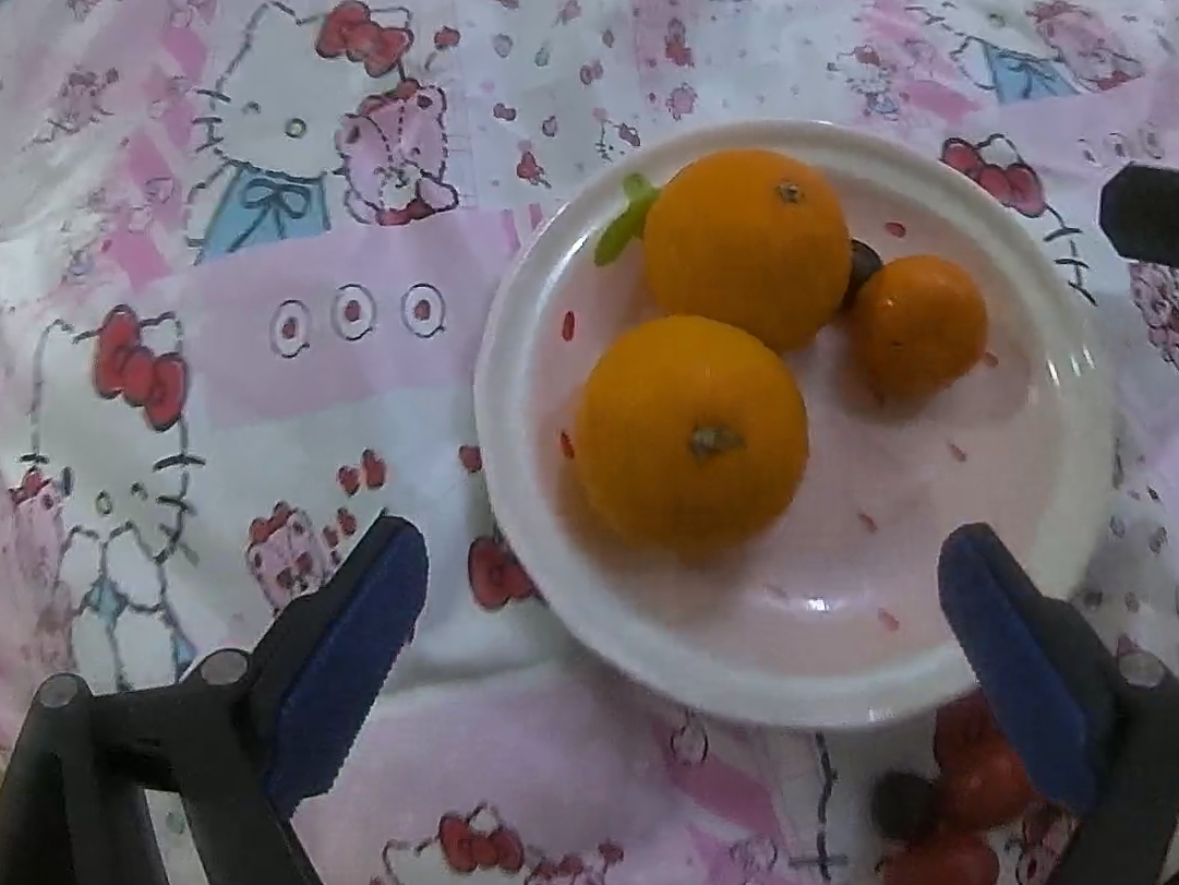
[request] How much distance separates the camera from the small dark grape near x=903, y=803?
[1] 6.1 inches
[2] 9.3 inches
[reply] [1]
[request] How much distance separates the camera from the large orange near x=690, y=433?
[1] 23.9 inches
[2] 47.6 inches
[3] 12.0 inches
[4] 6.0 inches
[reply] [4]
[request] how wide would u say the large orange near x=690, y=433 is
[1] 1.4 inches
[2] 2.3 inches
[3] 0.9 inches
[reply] [2]
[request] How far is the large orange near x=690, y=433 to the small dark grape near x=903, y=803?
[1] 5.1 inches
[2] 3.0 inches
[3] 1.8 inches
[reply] [1]
